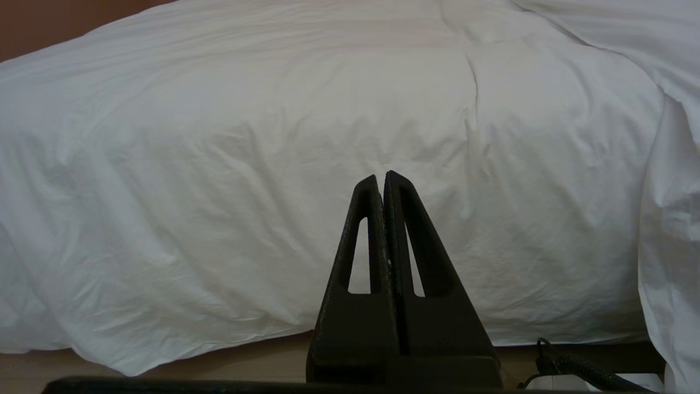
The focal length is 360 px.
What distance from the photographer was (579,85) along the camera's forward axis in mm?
490

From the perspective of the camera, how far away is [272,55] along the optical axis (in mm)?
631

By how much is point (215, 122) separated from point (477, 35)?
495mm

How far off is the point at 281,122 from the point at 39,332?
1.951 ft

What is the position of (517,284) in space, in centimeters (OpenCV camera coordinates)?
(25.6, 12.7, 54.8)

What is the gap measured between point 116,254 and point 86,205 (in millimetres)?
85

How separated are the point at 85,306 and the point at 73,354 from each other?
410 mm

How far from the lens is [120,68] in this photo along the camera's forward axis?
2.044 feet

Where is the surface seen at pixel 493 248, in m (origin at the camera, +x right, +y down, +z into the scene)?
(0.212, 0.069, 0.530)

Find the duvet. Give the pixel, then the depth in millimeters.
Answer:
(273, 180), 515 millimeters

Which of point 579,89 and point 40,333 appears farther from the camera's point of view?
point 40,333

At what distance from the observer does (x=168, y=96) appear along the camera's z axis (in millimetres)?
541

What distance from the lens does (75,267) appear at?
0.548 meters

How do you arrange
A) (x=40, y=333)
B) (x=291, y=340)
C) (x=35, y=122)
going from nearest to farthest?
1. (x=35, y=122)
2. (x=40, y=333)
3. (x=291, y=340)

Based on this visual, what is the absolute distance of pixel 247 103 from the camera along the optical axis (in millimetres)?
524

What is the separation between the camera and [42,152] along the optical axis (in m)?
0.529

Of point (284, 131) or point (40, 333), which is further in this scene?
point (40, 333)

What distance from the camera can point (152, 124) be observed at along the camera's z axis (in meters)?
0.521
